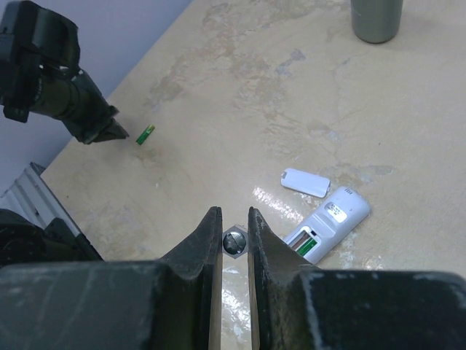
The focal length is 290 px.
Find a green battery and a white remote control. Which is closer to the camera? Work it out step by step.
Green battery: pixel (149, 129), depth: about 53.1 cm
White remote control: pixel (322, 230), depth: about 32.3 cm
Compare the depths: 32.3 < 53.1
Answer: white remote control
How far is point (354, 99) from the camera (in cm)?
40.2
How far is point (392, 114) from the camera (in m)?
0.371
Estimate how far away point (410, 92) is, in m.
0.375
